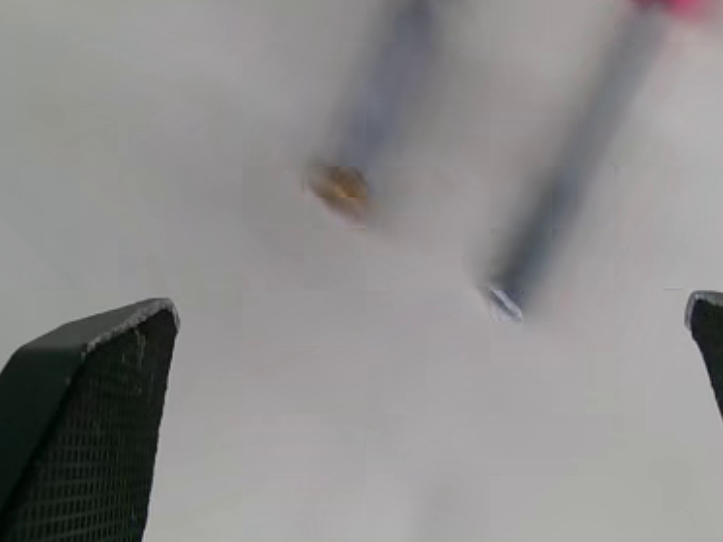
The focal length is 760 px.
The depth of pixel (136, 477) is nine centimetres.
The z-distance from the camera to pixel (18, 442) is six centimetres.
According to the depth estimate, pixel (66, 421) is seven centimetres from the camera.
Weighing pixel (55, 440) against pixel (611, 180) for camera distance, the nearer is pixel (55, 440).
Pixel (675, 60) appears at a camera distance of eighteen centimetres.
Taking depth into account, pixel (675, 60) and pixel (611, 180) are four centimetres apart.
